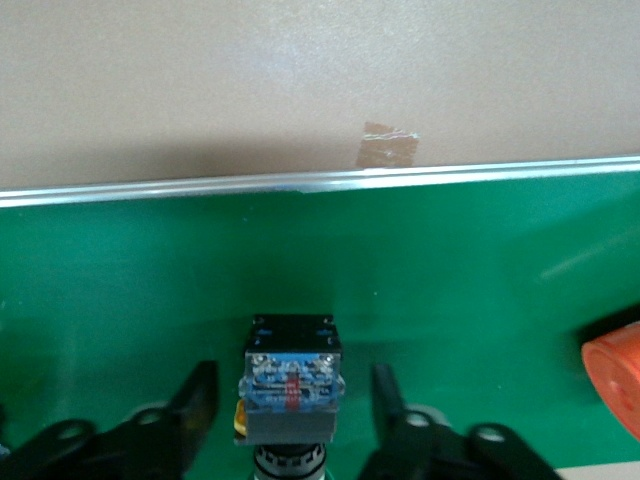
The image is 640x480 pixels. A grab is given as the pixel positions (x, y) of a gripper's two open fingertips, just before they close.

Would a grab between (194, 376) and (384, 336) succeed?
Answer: Yes

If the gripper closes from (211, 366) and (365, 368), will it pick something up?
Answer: Yes

